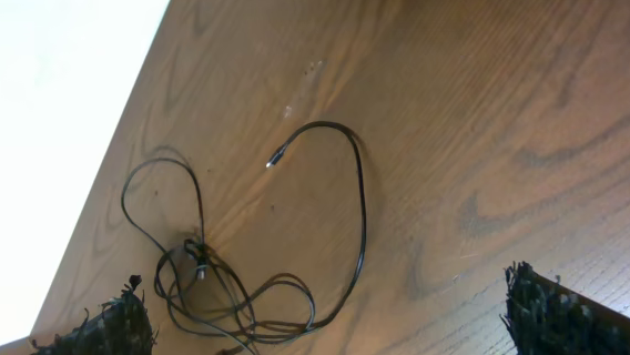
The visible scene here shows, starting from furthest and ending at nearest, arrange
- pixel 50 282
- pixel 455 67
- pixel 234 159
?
pixel 50 282
pixel 234 159
pixel 455 67

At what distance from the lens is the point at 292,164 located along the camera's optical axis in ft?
1.50

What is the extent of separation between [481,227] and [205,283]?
0.42 meters

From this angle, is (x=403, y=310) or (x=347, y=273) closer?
(x=403, y=310)

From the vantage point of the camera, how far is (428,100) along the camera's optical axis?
0.36 m

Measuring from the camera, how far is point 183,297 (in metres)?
0.60

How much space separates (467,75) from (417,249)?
17.7 centimetres

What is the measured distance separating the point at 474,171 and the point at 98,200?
2.383 ft

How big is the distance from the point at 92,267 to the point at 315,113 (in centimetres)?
65.4

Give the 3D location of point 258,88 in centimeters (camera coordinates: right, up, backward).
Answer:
(-7.5, 11.9, -48.1)

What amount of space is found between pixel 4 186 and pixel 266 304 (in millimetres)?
526

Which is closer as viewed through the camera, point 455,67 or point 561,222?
point 561,222

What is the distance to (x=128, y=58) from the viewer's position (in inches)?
23.73

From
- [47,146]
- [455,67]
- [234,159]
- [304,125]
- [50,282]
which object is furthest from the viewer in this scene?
[50,282]

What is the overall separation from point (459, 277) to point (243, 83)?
36.2 centimetres

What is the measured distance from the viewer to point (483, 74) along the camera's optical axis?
1.083 feet

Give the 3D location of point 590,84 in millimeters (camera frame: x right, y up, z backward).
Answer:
(221, 74, -287)

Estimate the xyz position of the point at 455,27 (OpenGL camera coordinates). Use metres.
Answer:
(0.133, 0.143, -0.341)

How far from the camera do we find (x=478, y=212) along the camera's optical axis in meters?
0.34

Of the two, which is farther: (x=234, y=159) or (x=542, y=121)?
(x=234, y=159)

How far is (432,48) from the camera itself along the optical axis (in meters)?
0.35

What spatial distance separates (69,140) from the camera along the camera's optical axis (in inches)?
25.35

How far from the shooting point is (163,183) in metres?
0.61
